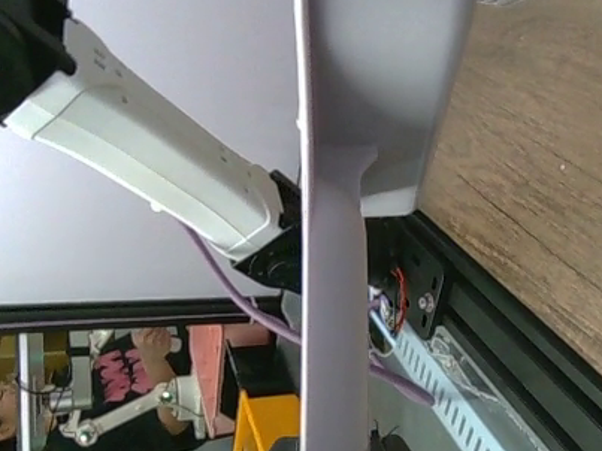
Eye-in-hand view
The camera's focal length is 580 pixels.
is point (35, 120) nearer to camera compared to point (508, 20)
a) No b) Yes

b

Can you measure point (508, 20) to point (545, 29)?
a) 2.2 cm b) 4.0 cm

b

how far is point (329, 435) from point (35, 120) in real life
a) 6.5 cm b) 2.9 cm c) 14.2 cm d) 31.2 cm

d

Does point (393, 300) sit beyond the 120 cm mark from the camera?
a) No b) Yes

a

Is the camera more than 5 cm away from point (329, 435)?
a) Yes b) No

a

